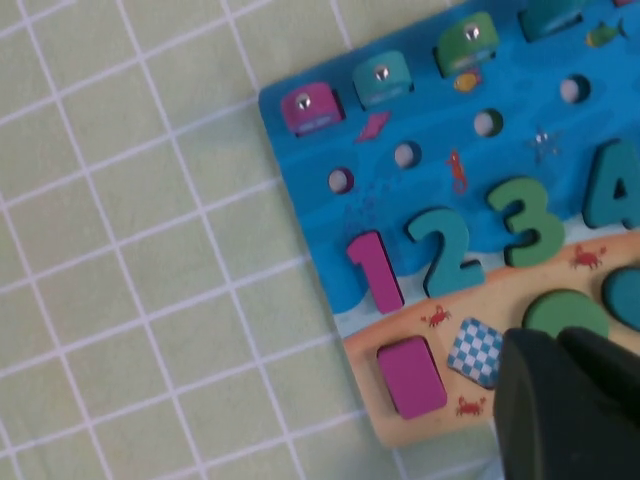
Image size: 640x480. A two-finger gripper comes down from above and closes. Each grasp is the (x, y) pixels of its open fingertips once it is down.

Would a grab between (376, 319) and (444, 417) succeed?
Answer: No

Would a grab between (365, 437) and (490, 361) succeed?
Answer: Yes

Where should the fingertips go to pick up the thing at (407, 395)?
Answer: [[363, 385], [459, 353]]

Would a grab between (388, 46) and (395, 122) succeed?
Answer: Yes

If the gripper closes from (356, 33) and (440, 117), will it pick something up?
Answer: Yes

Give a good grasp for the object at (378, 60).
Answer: [[371, 47], [396, 125]]

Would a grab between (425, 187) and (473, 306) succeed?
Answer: Yes

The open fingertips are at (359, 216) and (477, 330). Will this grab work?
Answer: No

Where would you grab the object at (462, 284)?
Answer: [[407, 162], [476, 339]]

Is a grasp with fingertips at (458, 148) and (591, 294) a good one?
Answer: Yes

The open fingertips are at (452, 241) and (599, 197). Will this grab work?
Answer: No

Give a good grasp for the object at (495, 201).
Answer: [[489, 134], [559, 307]]

